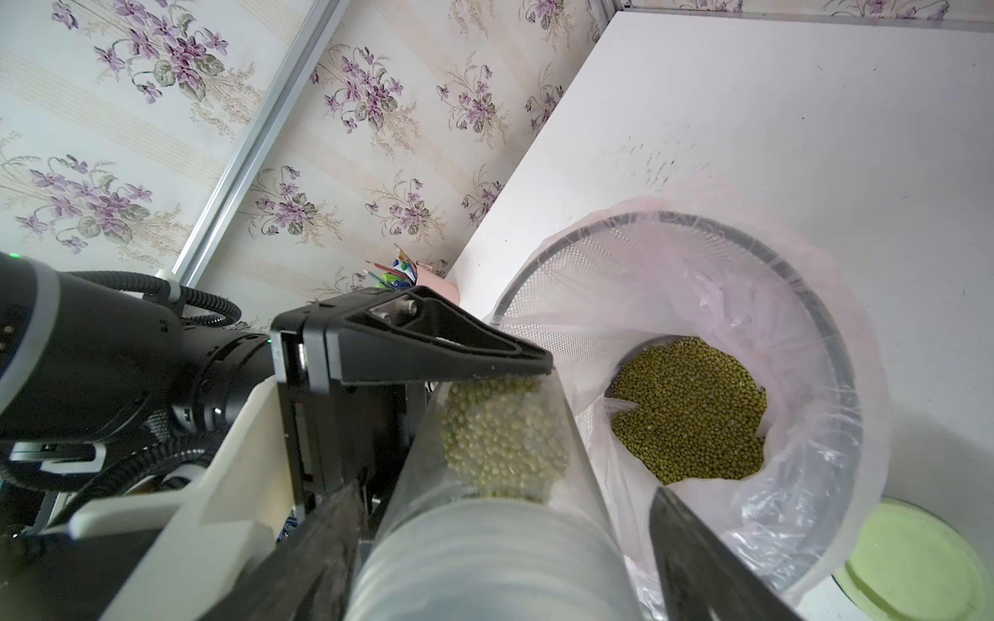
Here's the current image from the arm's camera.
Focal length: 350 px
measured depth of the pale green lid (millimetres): 241
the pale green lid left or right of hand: right
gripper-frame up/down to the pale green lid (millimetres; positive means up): -175
